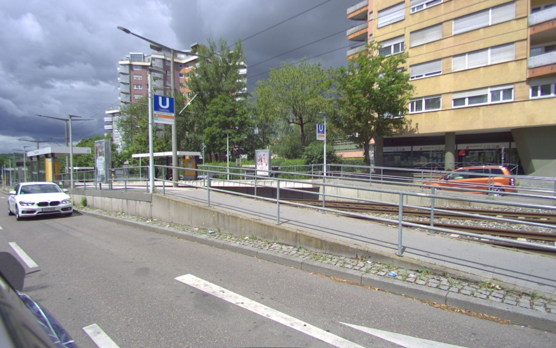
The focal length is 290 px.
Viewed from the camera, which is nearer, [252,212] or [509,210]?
[252,212]

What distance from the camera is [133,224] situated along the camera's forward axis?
29.0 ft

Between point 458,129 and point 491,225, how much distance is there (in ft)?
57.7

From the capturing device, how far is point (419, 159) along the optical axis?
27.9 meters

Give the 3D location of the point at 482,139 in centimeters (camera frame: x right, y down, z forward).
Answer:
(1778, -278, 2455)

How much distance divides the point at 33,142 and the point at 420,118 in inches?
2823

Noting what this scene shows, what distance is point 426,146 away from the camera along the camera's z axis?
89.5 ft

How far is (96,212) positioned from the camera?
467 inches

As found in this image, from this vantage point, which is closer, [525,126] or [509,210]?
[509,210]

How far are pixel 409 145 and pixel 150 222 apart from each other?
2614 centimetres

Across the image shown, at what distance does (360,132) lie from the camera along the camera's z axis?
24.0 m

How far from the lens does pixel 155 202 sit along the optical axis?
912 centimetres

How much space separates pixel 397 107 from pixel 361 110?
2.99m

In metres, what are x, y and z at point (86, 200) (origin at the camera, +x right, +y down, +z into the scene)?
(-9.06, 1.29, 14.00)

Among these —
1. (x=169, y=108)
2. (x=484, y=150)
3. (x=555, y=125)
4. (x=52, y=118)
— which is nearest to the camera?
(x=169, y=108)

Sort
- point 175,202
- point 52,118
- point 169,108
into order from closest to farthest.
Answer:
point 175,202 < point 169,108 < point 52,118

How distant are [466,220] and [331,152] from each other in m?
20.1

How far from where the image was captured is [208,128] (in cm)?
5769

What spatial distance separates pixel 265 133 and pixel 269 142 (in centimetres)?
233

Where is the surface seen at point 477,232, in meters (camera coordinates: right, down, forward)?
(5.10, 1.44, 7.22)

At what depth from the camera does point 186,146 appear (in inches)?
2095

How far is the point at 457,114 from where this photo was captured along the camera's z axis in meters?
22.4

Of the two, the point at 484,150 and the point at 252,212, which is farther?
the point at 484,150
